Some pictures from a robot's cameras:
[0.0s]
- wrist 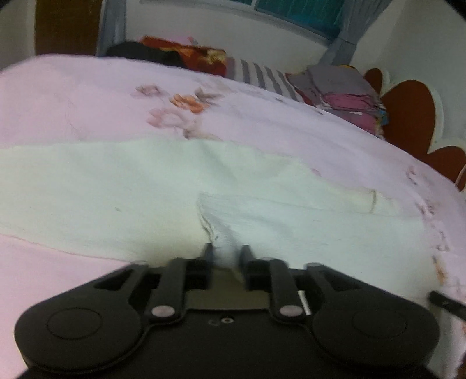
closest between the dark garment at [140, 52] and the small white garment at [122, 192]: The small white garment
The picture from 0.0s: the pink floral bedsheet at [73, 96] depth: 23.1 centimetres
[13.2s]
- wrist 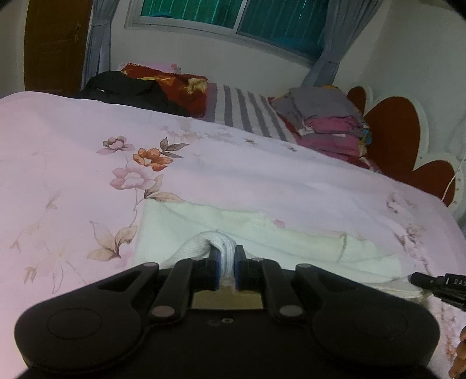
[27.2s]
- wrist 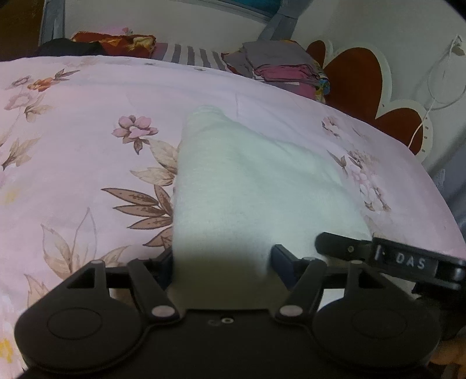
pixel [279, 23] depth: 131.6 centimetres
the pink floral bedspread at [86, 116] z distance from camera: 20.3 centimetres
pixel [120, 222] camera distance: 14.8 centimetres
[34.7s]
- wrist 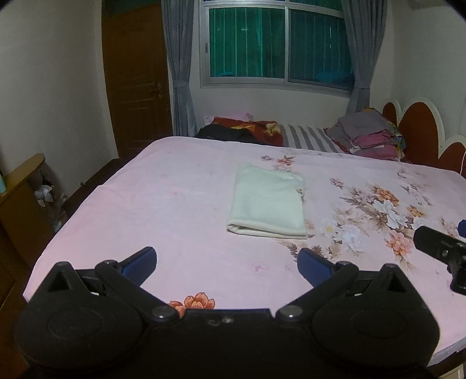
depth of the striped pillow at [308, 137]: 183.2 centimetres
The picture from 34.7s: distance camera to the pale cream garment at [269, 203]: 55.7 centimetres
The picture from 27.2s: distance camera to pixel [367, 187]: 33.1 centimetres
